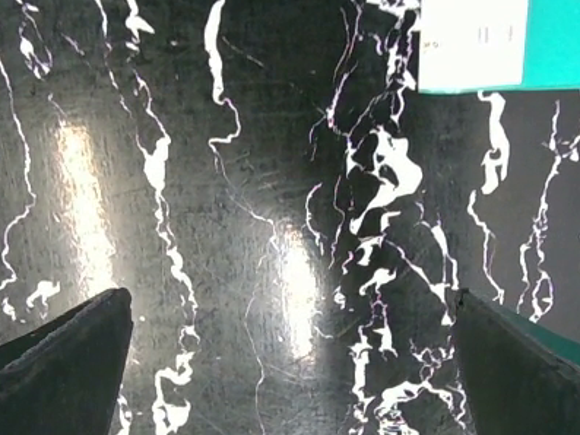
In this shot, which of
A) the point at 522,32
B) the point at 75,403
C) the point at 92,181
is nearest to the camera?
the point at 75,403

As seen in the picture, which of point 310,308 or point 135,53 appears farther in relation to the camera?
point 310,308

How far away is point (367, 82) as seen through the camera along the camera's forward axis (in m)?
0.29

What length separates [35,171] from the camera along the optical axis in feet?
1.00

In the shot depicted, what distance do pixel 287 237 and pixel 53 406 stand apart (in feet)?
0.71

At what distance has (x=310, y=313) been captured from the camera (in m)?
0.33

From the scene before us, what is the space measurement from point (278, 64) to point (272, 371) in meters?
0.18

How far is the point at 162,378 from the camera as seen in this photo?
1.122ft

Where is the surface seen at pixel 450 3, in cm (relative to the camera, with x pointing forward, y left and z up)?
(27.6, -7.7, 10.3)

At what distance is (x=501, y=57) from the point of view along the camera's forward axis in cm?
28.3

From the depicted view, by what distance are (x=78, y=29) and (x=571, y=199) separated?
0.892 ft

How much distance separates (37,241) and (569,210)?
293 mm

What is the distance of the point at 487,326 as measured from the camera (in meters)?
0.12

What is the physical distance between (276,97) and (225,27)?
4.2 cm

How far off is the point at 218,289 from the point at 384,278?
94mm

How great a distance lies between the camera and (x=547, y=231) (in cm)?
31.4

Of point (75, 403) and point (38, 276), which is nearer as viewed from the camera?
point (75, 403)

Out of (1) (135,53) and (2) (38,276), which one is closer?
(1) (135,53)

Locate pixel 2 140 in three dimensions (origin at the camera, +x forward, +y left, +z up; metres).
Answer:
(0.299, 0.150, 0.040)

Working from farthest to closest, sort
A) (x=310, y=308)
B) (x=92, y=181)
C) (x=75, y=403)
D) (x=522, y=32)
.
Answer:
1. (x=310, y=308)
2. (x=92, y=181)
3. (x=522, y=32)
4. (x=75, y=403)

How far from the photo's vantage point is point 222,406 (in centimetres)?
34.8

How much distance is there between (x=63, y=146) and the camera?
0.30 metres

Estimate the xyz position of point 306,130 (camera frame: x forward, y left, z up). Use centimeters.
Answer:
(29.8, -0.8, 4.5)
